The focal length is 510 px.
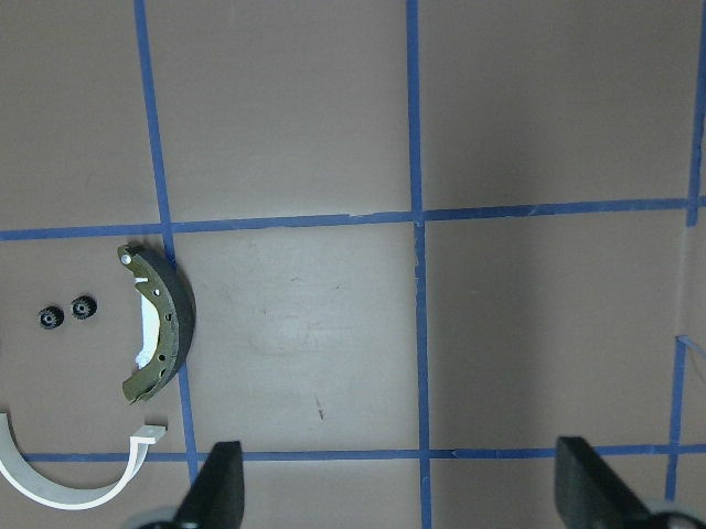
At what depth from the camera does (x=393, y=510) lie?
53.0 centimetres

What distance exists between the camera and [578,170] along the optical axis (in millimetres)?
454

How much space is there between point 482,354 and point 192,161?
0.329m

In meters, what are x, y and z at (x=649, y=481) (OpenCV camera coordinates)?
(0.290, 0.212, 0.504)

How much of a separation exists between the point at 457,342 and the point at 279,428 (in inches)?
7.87

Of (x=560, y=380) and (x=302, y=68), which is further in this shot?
(x=560, y=380)

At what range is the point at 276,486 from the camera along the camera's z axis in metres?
0.533

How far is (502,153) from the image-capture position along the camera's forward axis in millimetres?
456

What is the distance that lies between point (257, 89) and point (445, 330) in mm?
282

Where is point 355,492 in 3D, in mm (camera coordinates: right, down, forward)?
(0, 233, 528)

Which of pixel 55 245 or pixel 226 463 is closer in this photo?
pixel 226 463

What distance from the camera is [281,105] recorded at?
0.461 m

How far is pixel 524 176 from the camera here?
1.503ft

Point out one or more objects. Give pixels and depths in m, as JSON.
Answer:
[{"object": "shoe", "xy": [166, 332], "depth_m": 0.488}, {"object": "gears", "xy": [50, 319], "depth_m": 0.511}]

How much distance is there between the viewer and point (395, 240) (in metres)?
0.477

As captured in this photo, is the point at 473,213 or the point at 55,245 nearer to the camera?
the point at 473,213

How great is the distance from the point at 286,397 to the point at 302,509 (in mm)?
127

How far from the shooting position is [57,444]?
0.542 metres
